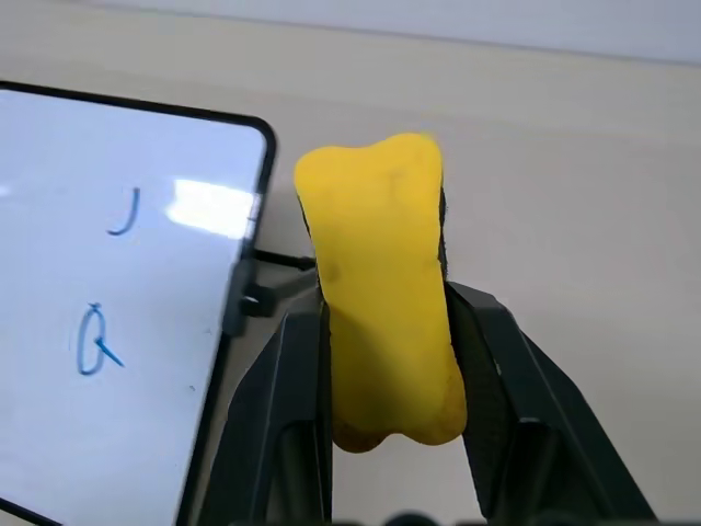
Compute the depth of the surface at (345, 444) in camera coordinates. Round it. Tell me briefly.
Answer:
The camera is 9 cm from the surface at (345, 444).
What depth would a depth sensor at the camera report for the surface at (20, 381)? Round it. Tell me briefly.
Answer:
I'd say 21 cm.
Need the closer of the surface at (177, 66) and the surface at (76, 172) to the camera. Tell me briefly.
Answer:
The surface at (76, 172) is closer.
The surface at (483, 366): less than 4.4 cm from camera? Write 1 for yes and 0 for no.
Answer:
0
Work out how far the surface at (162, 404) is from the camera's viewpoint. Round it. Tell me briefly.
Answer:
20 cm, roughly.
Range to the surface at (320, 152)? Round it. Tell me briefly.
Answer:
The depth is 10 cm.
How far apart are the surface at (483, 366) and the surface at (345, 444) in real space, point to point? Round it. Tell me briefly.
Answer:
Around 3 cm, point to point.
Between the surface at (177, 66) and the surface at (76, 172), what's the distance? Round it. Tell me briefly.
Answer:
Just about 25 cm.
